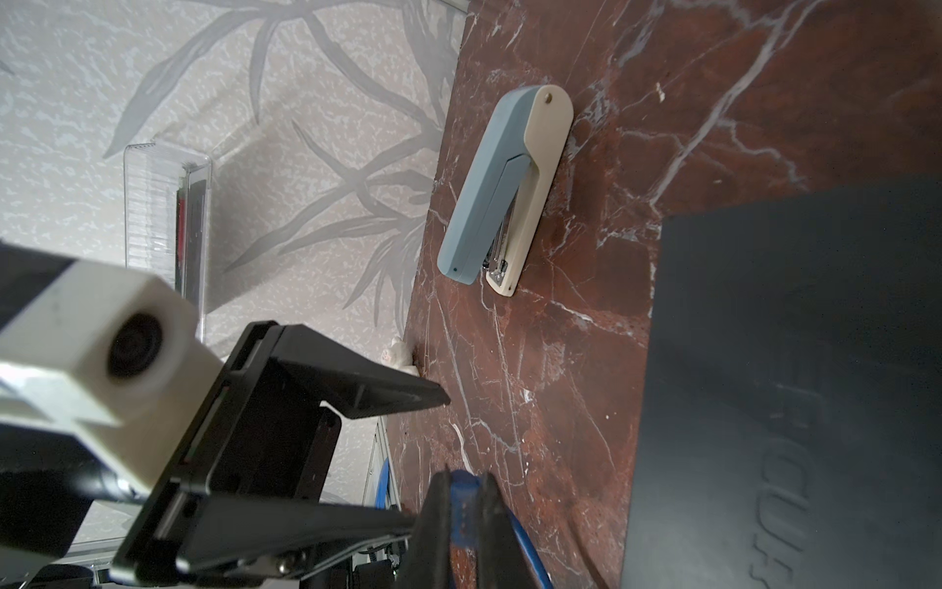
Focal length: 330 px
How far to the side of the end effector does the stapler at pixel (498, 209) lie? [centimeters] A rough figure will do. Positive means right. +3
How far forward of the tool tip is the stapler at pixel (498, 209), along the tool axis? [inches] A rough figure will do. 8
